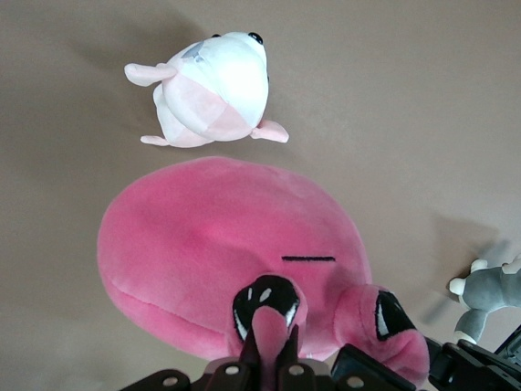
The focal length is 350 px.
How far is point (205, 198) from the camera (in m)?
0.206
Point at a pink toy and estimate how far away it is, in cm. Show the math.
Pixel: (217, 247)
Edges: (99, 239), (393, 295)
Apparent size = √((393 − 99)² + (295 − 239)²) = 299 px
Actual size ≈ 16.6 cm
Depth = focal length × actual size / apparent size = 350 × 16.6 / 299 = 19.4 cm
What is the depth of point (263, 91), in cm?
35.4
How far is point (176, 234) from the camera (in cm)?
19.8
